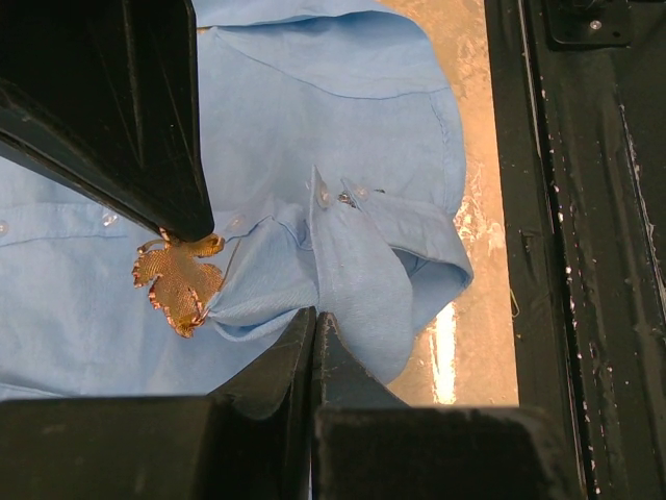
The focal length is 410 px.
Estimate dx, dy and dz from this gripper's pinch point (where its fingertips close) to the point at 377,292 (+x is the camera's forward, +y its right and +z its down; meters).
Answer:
(0.013, 0.023, -0.009)

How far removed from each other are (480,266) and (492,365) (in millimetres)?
71

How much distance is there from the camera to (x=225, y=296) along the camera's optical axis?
147mm

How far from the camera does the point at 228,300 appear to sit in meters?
0.148

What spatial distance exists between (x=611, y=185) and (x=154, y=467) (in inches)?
14.40

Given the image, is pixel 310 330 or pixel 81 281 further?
pixel 81 281

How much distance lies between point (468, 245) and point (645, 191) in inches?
5.65

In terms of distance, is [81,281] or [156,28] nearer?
[156,28]

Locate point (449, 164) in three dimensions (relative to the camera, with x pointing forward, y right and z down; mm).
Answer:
(318, 86, -70)

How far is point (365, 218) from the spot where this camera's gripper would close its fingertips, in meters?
0.053

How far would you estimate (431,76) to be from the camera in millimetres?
345

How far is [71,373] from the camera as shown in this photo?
0.278 metres

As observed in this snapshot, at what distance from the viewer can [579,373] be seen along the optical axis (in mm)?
270

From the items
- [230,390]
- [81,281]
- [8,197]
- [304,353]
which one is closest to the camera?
[230,390]

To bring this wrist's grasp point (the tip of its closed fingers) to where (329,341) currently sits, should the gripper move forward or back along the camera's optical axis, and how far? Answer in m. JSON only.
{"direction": "back", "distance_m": 0.038}

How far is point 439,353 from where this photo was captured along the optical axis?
27.9 centimetres

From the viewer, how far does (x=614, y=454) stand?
0.827 ft

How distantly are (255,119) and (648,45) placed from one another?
34.6 centimetres

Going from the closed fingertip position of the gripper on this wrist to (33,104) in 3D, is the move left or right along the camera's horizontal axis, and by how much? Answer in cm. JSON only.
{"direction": "left", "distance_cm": 6.5}

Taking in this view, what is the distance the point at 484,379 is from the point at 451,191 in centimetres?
13.8

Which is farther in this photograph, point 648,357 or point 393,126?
point 393,126

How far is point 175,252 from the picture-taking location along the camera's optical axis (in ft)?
0.465

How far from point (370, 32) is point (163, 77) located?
0.921 feet

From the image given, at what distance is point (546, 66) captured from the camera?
13.79 inches

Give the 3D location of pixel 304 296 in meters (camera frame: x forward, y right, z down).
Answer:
(0.152, -0.013, 0.016)

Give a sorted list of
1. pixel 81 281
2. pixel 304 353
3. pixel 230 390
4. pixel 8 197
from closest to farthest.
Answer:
pixel 230 390 < pixel 304 353 < pixel 81 281 < pixel 8 197

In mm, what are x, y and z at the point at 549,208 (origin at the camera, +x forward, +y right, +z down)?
(316, 165, -35)
